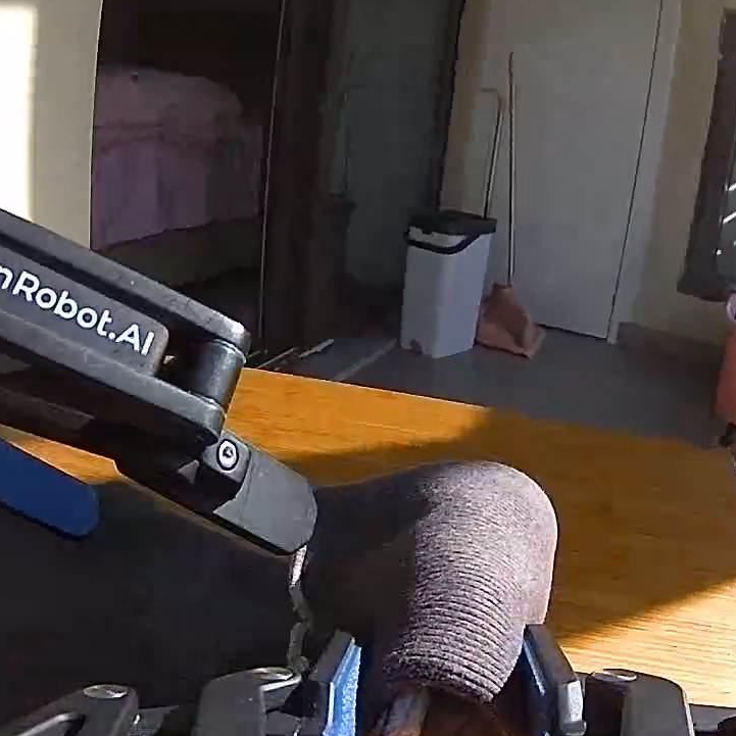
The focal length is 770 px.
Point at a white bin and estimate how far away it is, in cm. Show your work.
Pixel: (445, 275)
Opposite edges: (405, 277), (483, 290)
Apparent span = sqrt((483 - 405)^2 + (290 - 277)^2) = 79 px
True span: about 21.3 cm
Distance = focal length * true span / apparent span = 770 * 21.3 / 79 = 207.6 cm
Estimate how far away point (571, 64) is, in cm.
214.5
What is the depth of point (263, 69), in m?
2.021
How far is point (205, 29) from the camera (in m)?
1.757
